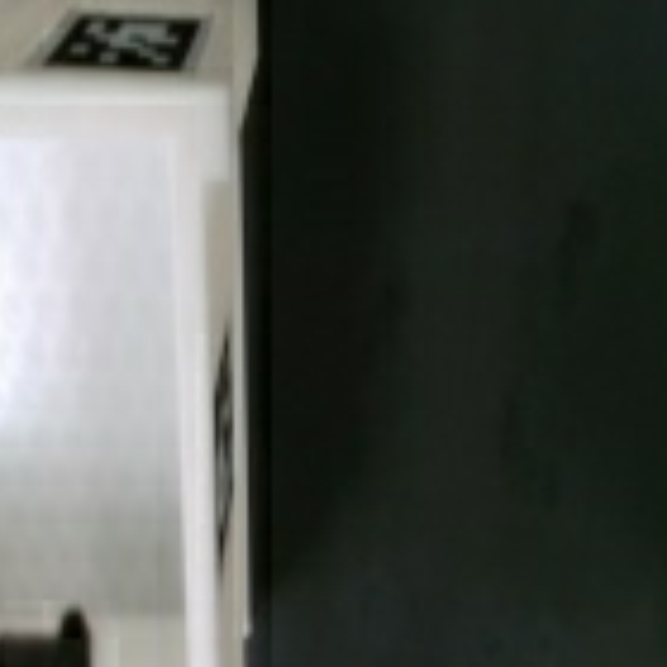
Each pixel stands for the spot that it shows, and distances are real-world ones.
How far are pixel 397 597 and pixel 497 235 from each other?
5.4 cm

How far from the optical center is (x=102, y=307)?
0.514ft

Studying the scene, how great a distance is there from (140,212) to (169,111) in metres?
0.05

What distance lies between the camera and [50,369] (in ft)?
0.53

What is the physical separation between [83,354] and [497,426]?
0.09 metres

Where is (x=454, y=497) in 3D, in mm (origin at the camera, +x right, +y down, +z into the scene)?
(27, 21, 170)

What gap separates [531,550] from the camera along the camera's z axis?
6.82 inches

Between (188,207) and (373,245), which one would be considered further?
(373,245)

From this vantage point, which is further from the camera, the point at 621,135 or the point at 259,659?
the point at 259,659

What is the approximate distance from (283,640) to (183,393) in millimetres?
73

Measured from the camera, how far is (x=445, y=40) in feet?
0.48

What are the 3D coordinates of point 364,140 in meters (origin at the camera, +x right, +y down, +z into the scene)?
(0.006, -0.022, 0.150)

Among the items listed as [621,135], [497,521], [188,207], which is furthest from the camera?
[497,521]

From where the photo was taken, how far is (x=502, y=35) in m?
0.14

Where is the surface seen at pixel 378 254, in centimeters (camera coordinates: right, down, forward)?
(0.9, -0.9, 15.6)

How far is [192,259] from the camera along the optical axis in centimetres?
10.9

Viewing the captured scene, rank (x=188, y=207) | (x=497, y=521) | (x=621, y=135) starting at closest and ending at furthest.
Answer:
(x=188, y=207) < (x=621, y=135) < (x=497, y=521)

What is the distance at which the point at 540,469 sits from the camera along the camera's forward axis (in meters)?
0.17

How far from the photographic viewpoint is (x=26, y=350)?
15.9 centimetres

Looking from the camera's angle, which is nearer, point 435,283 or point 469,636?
point 435,283

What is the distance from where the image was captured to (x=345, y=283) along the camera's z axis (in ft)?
0.52

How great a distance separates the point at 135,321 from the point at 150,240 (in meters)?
0.01
